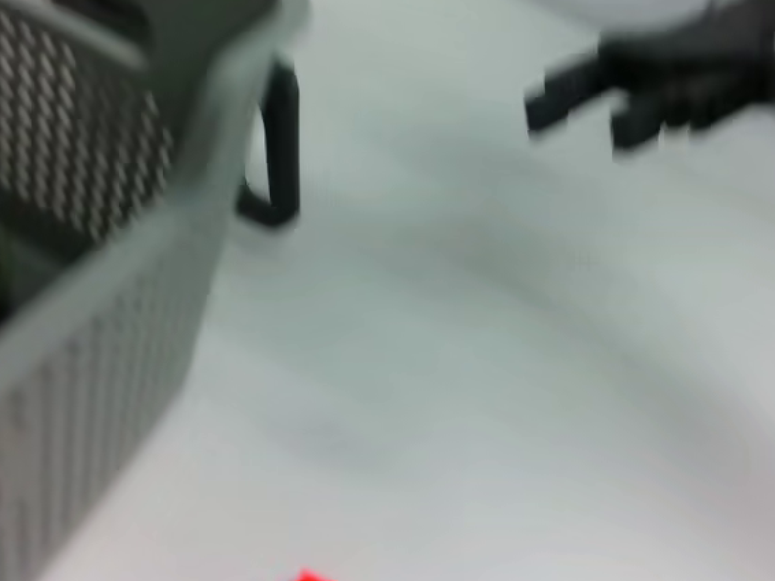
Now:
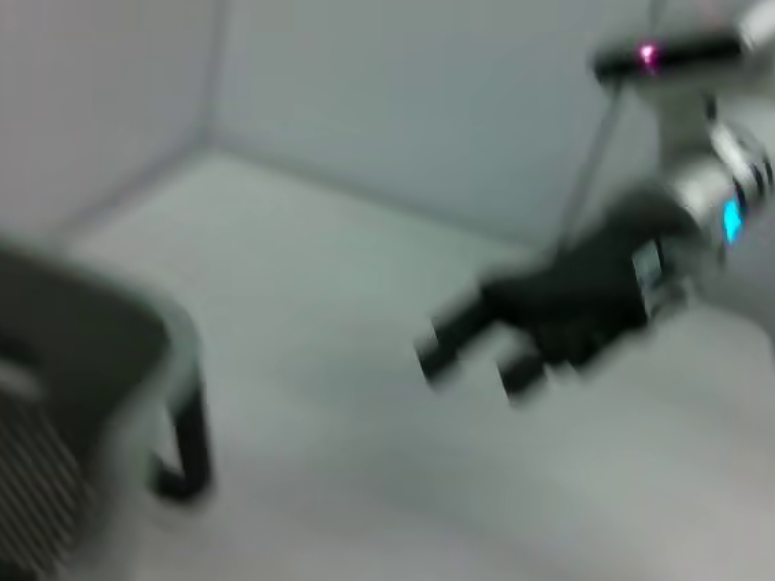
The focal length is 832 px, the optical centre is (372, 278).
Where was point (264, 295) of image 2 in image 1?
[363, 56]
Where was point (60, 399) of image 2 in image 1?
[162, 70]
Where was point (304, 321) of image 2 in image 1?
[400, 88]
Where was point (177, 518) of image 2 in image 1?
[256, 240]
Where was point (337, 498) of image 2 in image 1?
[412, 252]
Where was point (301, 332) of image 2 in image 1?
[396, 98]
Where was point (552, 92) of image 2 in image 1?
out of view
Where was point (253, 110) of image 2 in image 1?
out of view
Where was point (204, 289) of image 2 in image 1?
[303, 40]
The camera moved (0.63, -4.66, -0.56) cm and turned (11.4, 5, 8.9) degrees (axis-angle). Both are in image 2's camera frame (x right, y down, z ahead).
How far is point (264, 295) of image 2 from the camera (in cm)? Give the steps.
Same point in image 1: (363, 56)
Lens distortion: small
With the camera's turn undone = (363, 56) rotated by (-11.4, -5, -8.9) degrees = (271, 235)
Shift in y = 235 - 295 = -60 px
Pixels from centre = 235 - 278 = -43 px
Depth = (focal length * move down - pixels from centre * move ahead) / shift = (832 * (-4.66) - (-43) * (-0.56)) / (-60) = (-3877.12 - 24.08) / (-60) = -3901.2 / (-60) = 65.0 cm
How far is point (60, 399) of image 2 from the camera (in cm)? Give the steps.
Same point in image 1: (162, 70)
Lens distortion: small
With the camera's turn undone = (162, 70) rotated by (-11.4, -5, -8.9) degrees = (72, 276)
Shift in y = 276 - 399 = -123 px
Pixels from centre = 276 - 278 = -2 px
Depth = (focal length * move down - pixels from centre * move ahead) / shift = (832 * (-4.66) - (-2) * (-0.56)) / (-123) = (-3877.12 - 1.12) / (-123) = -3878.24 / (-123) = 31.5 cm
